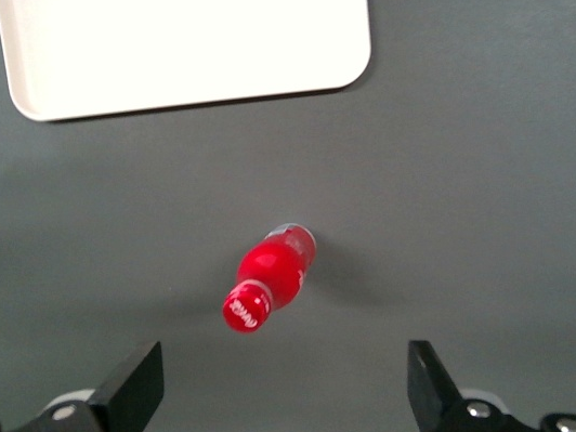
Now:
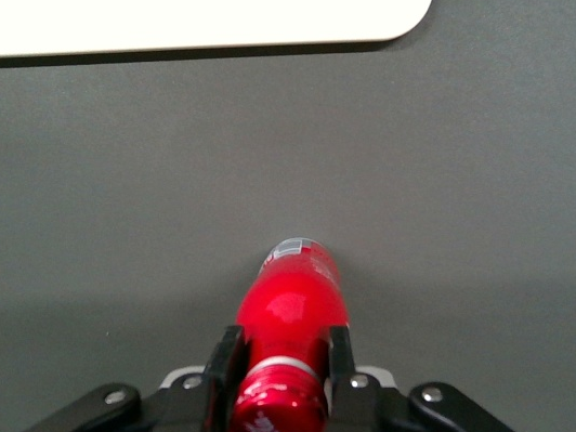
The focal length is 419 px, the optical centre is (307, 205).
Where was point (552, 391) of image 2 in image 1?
[475, 326]
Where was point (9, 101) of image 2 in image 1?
[101, 141]
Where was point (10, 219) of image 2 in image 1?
[106, 216]
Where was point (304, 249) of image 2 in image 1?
[287, 230]
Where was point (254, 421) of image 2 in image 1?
[233, 303]
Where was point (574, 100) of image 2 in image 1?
[479, 118]
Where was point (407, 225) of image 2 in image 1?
[364, 212]
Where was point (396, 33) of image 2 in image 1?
[345, 82]
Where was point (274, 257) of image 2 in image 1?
[269, 235]
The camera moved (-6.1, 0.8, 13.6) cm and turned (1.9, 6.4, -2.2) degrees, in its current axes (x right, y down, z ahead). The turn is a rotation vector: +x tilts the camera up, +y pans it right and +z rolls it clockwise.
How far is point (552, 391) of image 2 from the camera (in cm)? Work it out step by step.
In image 1: (475, 326)
Lens distortion: small
Corrected for the turn = (475, 326) rotated by (-1.9, -6.4, 2.2) degrees = (419, 342)
Disparity in x = 419 - 552 = -133 px
Pixels from centre = 419 - 307 = 112 px
Depth = (focal length × move right - pixels from centre × move ahead) / disparity = (419 × (-6.1) - 112 × 13.6) / (-133) = (-2555.9 - 1523.2) / (-133) = -4079.1 / (-133) = 30.7 cm
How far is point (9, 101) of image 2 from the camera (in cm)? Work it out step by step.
In image 1: (101, 141)
Lens distortion: small
Corrected for the turn = (101, 141) rotated by (-1.9, -6.4, 2.2) degrees = (43, 142)
Disparity in y = 142 - 101 = 41 px
Pixels from centre = 142 - 205 = -63 px
Depth = (focal length × move down - pixels from centre × move ahead) / disparity = (419 × 0.8 - (-63) × 13.6) / 41 = (335.2 - (-856.8)) / 41 = 1192 / 41 = 29.1 cm
